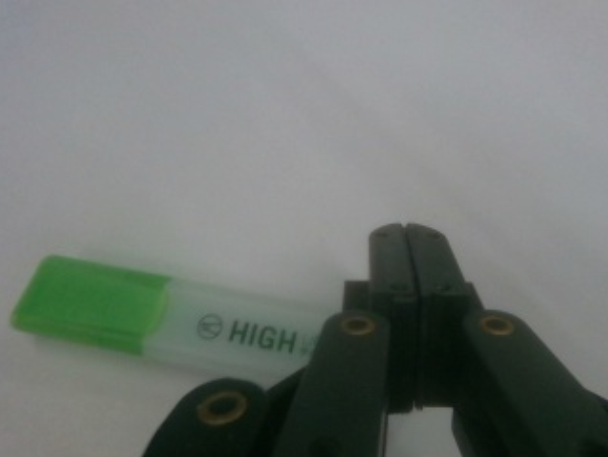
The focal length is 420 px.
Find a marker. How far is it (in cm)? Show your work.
Pixel: (228, 331)
Edge pixels: (160, 358), (176, 279)
Size in pixels = sqrt((176 - 160)**2 + (358 - 279)**2) = 81 px
True size ~ 2.4 cm
Distance from the camera = focal length * true size / size in pixels = 420 * 2.4 / 81 = 12.4 cm
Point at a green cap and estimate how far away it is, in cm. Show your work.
Pixel: (88, 303)
Edge pixels: (24, 290), (161, 317)
Size in pixels = sqrt((161 - 24)**2 + (317 - 290)**2) = 140 px
True size ~ 4.4 cm
Distance from the camera = focal length * true size / size in pixels = 420 * 4.4 / 140 = 13.2 cm
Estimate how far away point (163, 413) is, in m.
0.122
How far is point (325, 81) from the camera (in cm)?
17.7
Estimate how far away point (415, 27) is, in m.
0.194
